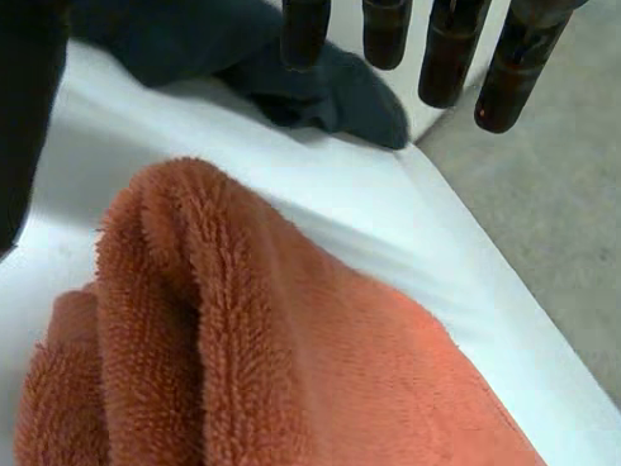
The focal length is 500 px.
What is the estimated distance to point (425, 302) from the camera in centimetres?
40.1

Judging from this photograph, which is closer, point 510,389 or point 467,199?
point 510,389

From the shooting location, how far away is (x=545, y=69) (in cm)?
76.0

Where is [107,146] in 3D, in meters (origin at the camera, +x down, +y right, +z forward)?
(-0.048, -0.111, 0.269)

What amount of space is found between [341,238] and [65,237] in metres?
0.22

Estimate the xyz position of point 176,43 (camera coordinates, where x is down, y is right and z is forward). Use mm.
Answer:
(-131, -93, 344)

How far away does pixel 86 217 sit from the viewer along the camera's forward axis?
0.22 m

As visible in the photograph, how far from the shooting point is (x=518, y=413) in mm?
373

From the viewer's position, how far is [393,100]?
25.57 inches

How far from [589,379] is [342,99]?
419 millimetres

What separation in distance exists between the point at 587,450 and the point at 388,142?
0.41 m

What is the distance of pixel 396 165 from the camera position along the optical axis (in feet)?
2.20

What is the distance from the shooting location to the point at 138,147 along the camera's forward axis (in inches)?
11.38

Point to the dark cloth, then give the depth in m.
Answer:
(230,33), 0.354 m

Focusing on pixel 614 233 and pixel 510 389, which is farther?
pixel 614 233

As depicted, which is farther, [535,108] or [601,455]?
[535,108]

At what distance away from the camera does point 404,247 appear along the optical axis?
0.46 metres

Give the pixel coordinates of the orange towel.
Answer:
(268, 414)

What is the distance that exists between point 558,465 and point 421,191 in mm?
375
